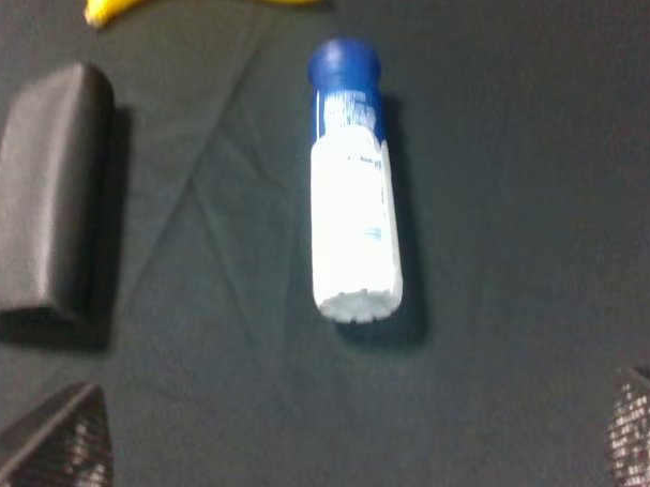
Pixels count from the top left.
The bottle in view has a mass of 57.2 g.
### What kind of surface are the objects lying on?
They are lying on a dark, slightly creased cloth.

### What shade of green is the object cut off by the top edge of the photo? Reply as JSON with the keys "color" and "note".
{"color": "yellow", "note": "The object cut off by the top edge is yellow, not green."}

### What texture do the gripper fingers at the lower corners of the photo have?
They have a bumpy, shiny texture that looks like a grid of small raised dots.

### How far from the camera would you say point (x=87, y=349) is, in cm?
Roughly 39.6 centimetres

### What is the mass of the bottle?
57.2 g

